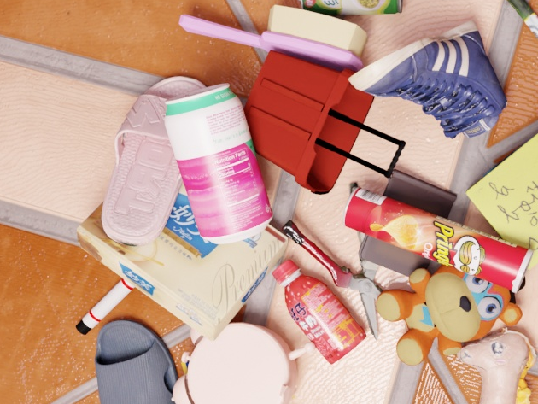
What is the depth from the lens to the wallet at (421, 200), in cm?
96.2
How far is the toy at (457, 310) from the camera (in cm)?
94.3
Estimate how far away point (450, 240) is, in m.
0.873
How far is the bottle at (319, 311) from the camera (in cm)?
98.0
